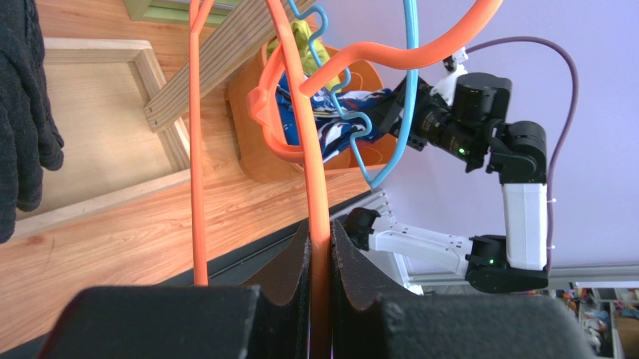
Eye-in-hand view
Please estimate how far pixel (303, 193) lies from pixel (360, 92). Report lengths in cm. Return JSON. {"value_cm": 29.0}
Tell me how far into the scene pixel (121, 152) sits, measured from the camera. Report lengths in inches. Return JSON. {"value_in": 19.9}
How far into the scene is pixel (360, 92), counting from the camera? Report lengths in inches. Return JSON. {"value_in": 23.4}
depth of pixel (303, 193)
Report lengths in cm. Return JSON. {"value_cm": 77.9}
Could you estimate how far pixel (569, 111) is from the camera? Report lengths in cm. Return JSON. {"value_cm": 65.7}
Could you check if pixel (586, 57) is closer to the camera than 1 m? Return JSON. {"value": true}
